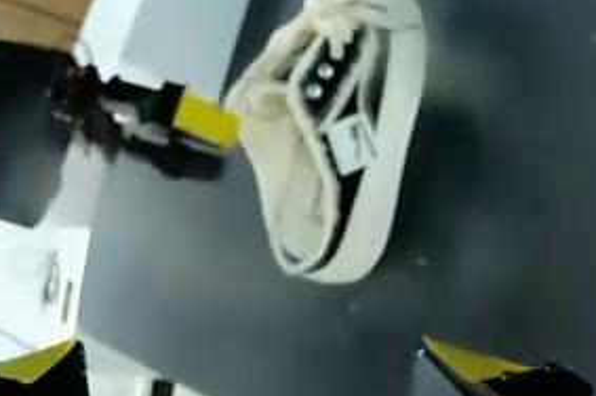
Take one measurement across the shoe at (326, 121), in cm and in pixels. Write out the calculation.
True size ≈ 13.6 cm
Opposite edges: (229, 99), (409, 140)
Size in the image = √((409 - 229)² + (140 - 99)²) = 185 px
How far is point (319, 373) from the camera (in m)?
0.319
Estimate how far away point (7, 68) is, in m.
0.246
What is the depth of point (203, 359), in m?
0.438
